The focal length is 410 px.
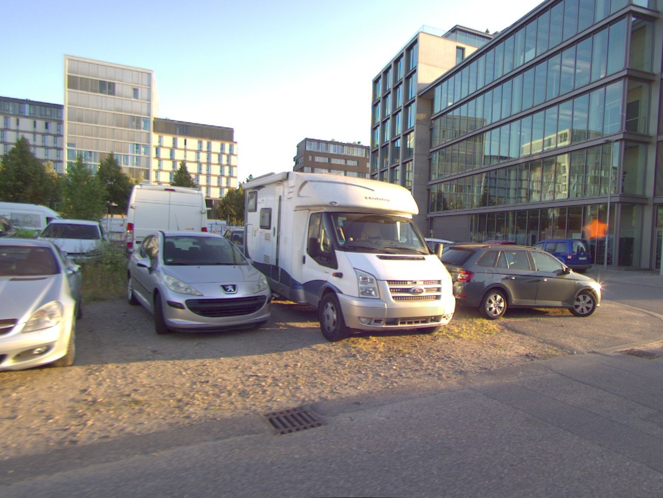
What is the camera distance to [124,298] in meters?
8.38

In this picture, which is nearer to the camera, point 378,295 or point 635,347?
point 378,295

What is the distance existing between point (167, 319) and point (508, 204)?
3074cm

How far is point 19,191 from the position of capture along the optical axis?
5580 cm

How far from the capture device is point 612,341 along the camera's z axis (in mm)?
6434

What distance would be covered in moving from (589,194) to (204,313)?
26.0 metres

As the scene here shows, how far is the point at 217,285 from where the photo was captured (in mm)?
6105

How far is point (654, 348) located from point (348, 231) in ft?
19.2

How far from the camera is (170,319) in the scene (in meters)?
5.76

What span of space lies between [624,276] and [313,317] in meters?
17.2

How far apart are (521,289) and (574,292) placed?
1.48 m

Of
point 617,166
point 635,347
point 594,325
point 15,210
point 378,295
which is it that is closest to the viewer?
point 378,295

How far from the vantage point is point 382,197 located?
6.82 meters

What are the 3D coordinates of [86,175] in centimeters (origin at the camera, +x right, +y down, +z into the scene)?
(-2082, -599, 3634)

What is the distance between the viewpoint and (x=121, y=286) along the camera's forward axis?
381 inches

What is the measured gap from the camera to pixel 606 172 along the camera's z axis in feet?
74.6

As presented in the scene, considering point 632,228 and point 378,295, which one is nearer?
point 378,295

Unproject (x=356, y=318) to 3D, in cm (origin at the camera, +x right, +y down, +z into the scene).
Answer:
(35, 92, 559)

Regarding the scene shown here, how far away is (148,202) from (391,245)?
776 cm

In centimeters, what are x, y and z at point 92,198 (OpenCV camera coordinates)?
(-2030, -416, 3630)

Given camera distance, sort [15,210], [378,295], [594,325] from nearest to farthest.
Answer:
[378,295], [594,325], [15,210]

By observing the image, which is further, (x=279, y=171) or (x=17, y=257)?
(x=279, y=171)

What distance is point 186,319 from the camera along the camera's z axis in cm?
582
